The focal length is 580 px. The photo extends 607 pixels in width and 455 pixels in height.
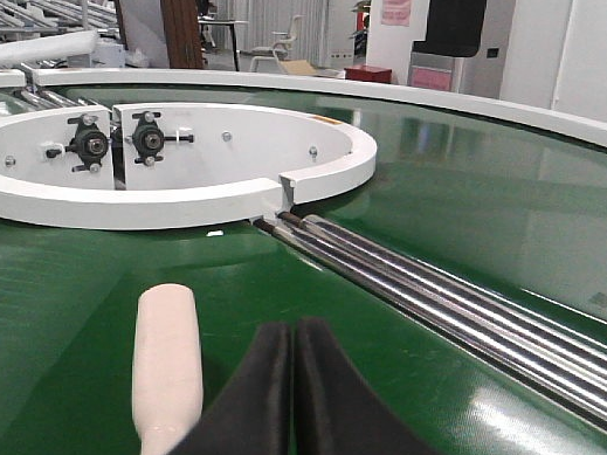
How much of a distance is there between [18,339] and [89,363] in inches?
2.63

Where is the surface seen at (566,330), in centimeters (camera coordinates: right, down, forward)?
(22.3, 8.7, 50.2)

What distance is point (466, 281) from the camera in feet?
1.924

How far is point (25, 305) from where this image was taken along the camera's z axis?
1.593 ft

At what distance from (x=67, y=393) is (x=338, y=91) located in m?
1.434

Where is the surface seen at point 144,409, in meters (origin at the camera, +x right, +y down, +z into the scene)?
(-0.080, 0.092, 0.293)

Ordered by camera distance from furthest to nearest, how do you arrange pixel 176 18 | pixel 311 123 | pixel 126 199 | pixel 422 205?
pixel 176 18
pixel 311 123
pixel 422 205
pixel 126 199

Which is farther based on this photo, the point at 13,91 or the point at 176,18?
the point at 176,18

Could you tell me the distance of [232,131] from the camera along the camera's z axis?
3.870 ft

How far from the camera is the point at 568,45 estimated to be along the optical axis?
11.701 ft

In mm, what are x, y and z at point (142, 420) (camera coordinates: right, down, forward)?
(-80, 95, 286)

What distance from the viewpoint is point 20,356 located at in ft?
1.382

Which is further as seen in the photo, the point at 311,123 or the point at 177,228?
the point at 311,123

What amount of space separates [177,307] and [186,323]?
2.2 centimetres

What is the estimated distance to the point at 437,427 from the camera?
0.377 meters

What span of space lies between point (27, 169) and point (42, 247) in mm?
424

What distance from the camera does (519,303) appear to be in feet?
1.796

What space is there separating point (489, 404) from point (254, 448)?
1.209 ft

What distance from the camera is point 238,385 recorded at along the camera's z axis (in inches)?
3.62

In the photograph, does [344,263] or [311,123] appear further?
[311,123]

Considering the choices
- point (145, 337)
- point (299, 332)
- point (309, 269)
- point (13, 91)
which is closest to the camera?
point (299, 332)

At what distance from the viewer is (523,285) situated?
1.910 feet

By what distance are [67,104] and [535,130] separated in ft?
3.531
